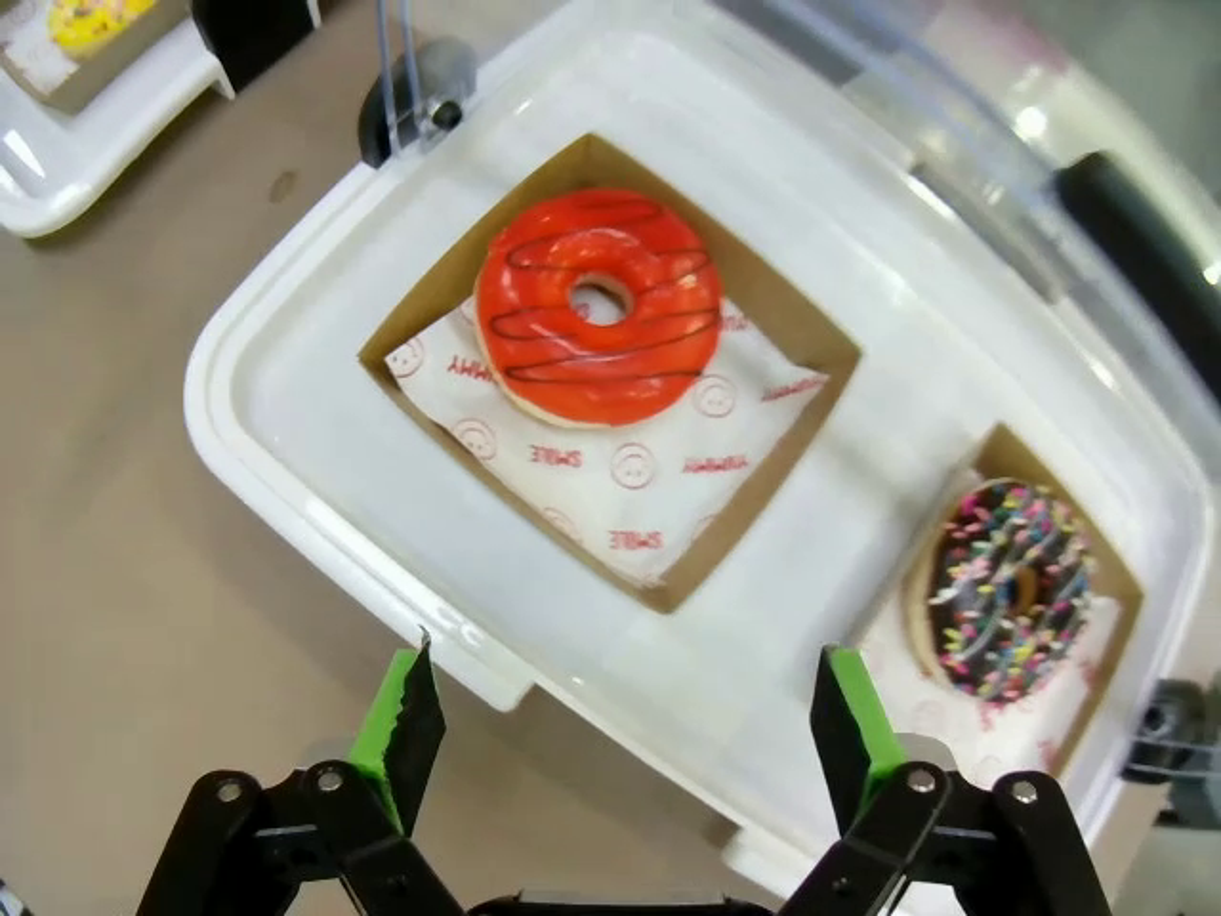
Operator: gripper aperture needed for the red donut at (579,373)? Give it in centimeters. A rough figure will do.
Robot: 9 centimeters
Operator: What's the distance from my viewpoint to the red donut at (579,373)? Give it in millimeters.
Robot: 236 millimeters
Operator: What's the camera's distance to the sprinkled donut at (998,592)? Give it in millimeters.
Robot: 247 millimeters
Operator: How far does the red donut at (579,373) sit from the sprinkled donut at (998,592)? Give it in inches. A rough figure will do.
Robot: 7 inches
